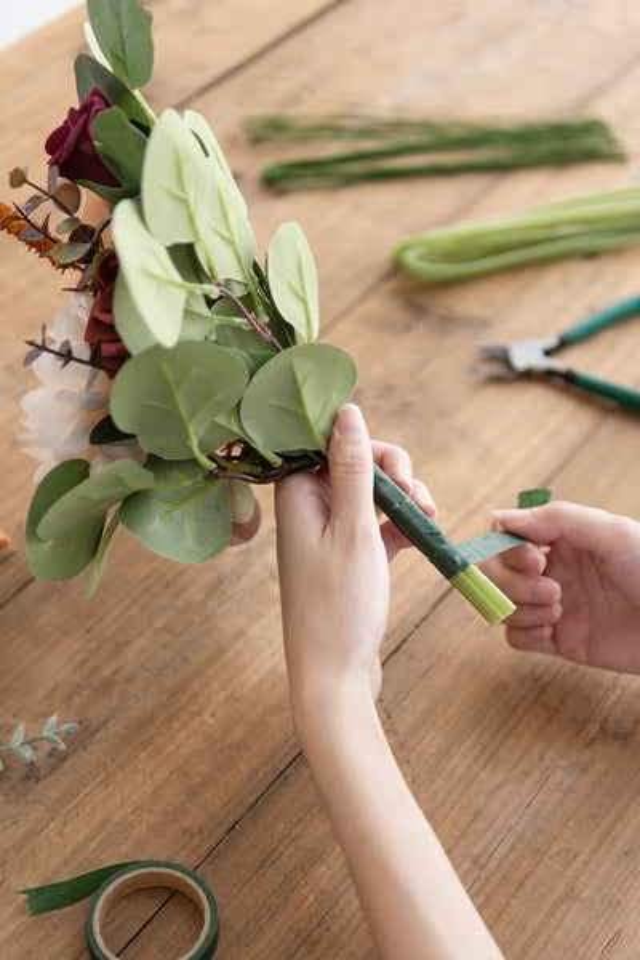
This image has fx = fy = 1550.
1. How long is the large pale green leaf at 196,200 please?
7.3 cm
2. What distance separates the round eucalyptus leaf at 178,397 from the camera?
63.5 cm
3. I'm about to grab the large pale green leaf at 196,200. How wide is it?
3.9 cm
4. Could you tell me the width of the bundle of stems at 424,141?
3.5 cm
